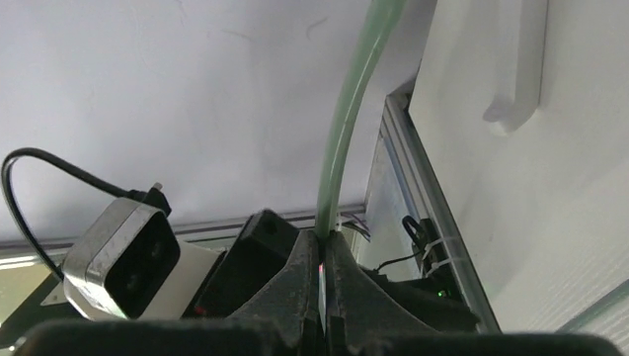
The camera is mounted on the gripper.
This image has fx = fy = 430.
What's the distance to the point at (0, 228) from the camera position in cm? 75.4 cm
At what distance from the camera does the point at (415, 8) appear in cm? 54.0 cm
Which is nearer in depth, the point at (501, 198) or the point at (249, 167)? the point at (501, 198)
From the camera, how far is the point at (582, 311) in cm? 27.1 cm
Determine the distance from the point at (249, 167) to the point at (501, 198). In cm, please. 45.8 cm
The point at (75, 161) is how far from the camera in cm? 65.7 cm
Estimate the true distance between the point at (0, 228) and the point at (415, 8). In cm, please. 77.2 cm
